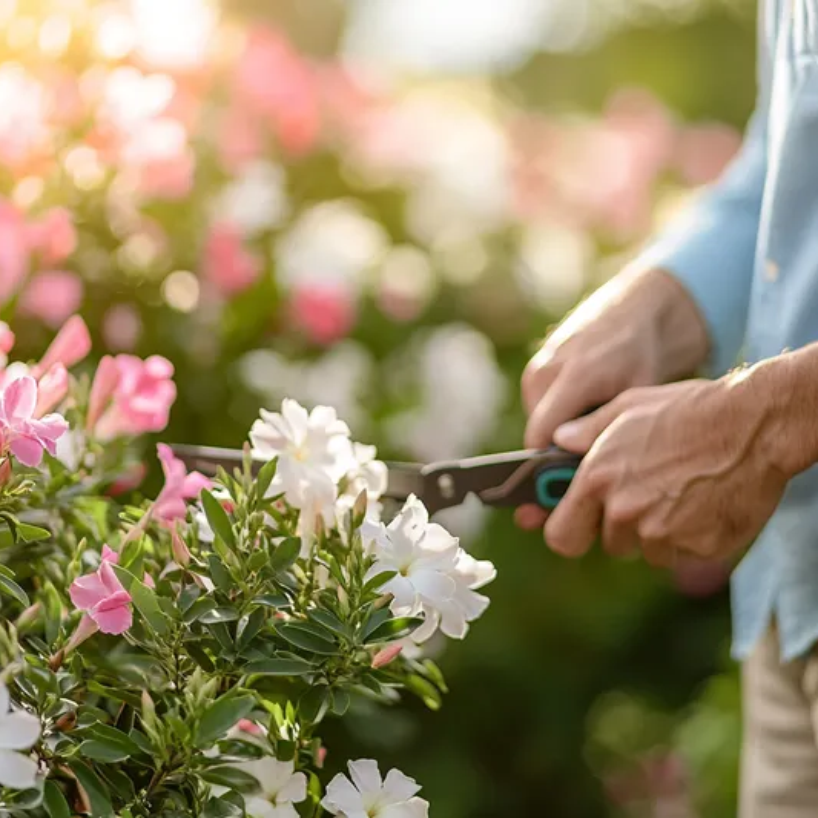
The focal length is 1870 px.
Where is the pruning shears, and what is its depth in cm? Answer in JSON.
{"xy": [442, 474], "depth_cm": 108.1}
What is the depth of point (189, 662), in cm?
87.8
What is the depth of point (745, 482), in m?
0.97
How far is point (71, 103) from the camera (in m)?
1.45
